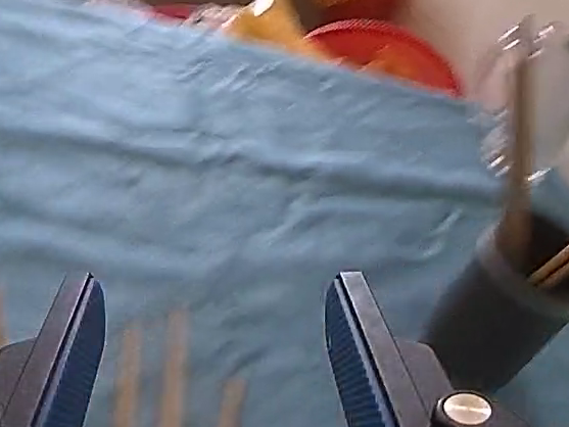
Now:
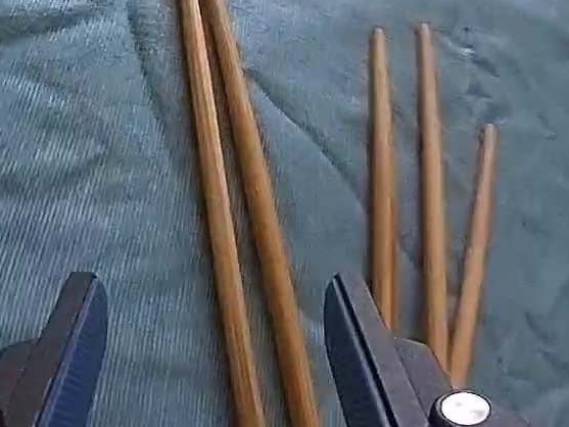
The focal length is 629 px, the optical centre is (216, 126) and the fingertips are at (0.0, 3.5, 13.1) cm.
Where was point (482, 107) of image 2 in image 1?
[234, 360]
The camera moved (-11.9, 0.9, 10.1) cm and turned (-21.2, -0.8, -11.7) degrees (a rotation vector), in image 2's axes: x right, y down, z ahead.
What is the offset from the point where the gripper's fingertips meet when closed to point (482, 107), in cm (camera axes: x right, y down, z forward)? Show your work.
Same point in image 1: (234, 360)
Lens distortion: too large to triangulate
Depth ≈ 26.6 cm
Right of the camera ≈ 12.0 cm
Down from the camera ≈ -0.8 cm
Offset = (right, down, depth) − fingertips = (12.0, -0.8, 26.6) − (0.0, 3.5, 13.1) = (12.0, -4.3, 13.5) cm
Between the fingers? no
